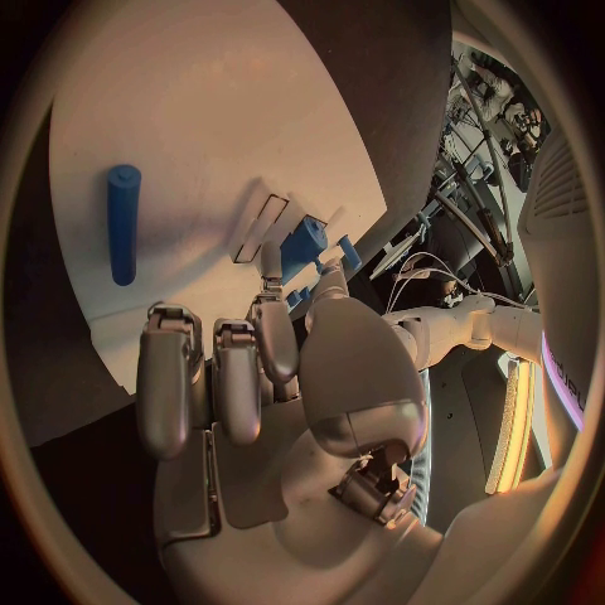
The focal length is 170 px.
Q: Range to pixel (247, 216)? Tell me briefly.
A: 109mm or so.
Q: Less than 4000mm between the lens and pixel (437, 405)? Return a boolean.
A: true
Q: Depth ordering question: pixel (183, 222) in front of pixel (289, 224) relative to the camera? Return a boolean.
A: true
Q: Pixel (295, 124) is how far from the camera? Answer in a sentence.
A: I'd say 79mm.
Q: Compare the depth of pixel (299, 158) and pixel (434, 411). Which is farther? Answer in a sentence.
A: It's pixel (434, 411).
